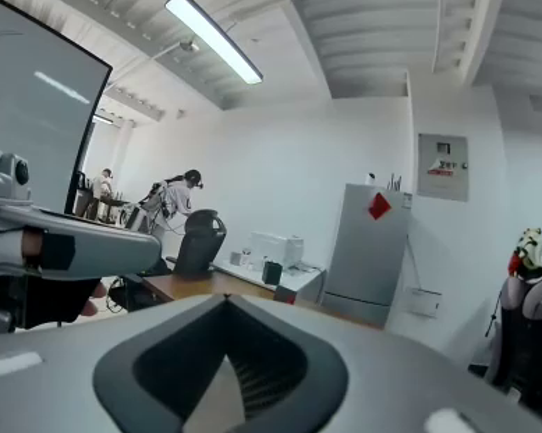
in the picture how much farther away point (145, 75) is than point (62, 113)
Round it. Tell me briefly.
Approximately 1.7 metres.
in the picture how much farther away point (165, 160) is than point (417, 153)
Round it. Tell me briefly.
Approximately 1.6 metres.
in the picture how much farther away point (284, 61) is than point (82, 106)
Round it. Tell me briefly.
Approximately 1.4 metres.
